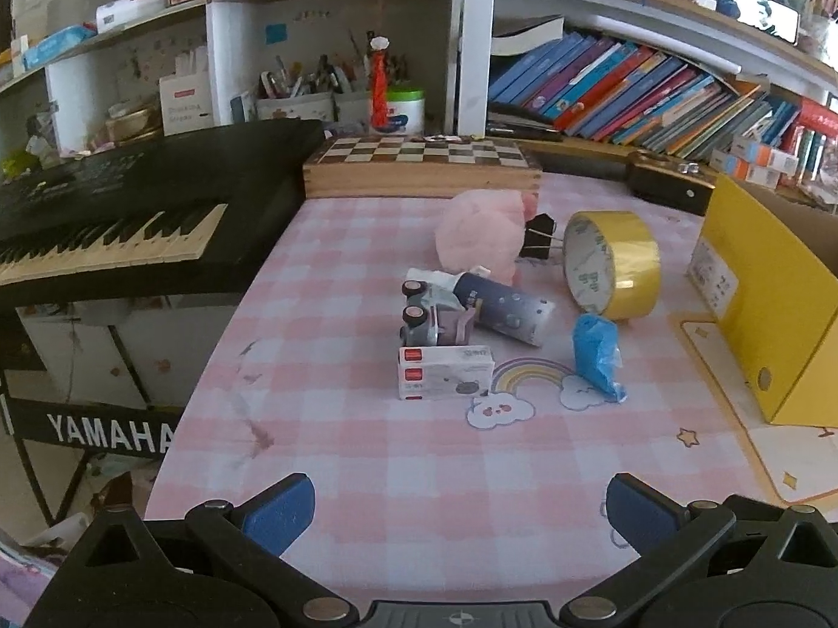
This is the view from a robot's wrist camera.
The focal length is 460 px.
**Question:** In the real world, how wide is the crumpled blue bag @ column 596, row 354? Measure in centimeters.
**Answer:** About 3.1 centimeters.

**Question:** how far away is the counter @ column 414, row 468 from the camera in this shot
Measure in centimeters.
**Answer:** About 24.0 centimeters.

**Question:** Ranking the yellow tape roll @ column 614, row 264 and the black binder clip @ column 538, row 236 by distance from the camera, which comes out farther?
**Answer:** My answer is the black binder clip.

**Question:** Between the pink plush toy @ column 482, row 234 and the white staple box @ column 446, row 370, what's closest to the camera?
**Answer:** The nearer one is the white staple box.

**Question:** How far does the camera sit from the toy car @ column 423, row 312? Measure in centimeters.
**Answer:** That's 27.2 centimeters.

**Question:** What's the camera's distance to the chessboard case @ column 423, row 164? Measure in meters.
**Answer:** The depth is 0.489 meters.

